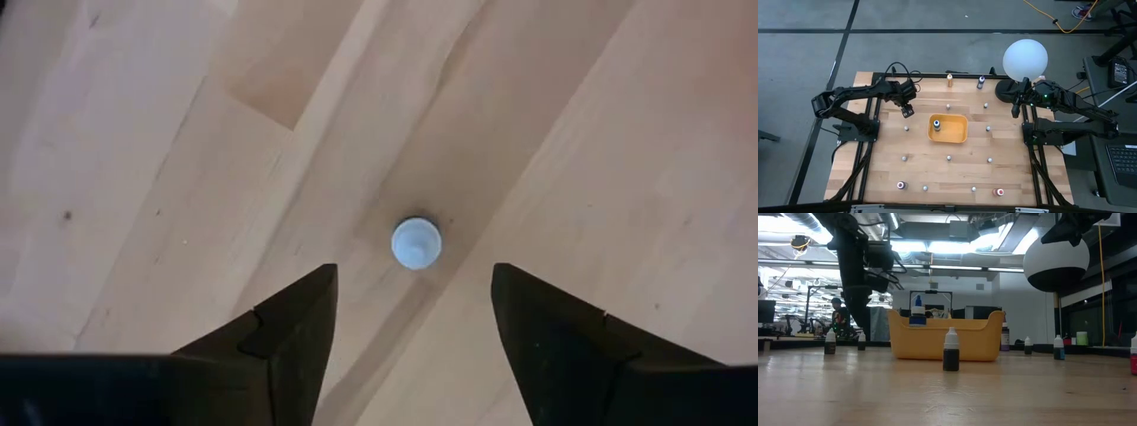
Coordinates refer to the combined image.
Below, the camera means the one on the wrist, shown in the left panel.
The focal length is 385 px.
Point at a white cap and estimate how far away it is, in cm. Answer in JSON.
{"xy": [417, 242], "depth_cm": 14.8}
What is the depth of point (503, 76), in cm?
15.5
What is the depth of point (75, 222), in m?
0.180
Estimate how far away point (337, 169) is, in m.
0.166
